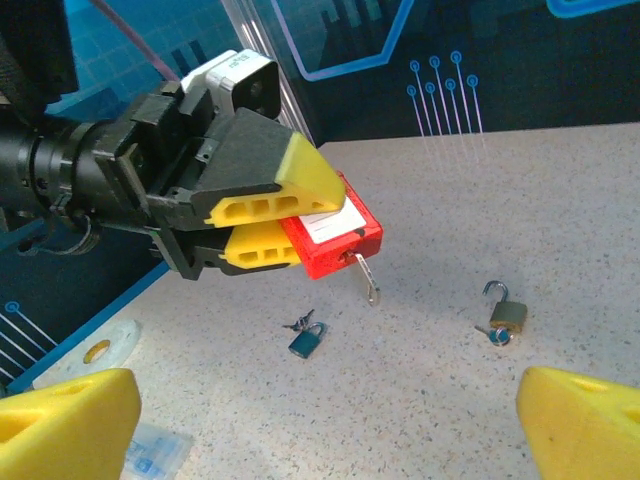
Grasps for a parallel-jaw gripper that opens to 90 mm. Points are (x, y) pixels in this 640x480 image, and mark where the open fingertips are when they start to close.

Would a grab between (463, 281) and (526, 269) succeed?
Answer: No

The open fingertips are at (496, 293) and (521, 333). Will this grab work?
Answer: No

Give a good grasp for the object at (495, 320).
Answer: [[477, 315], [540, 308]]

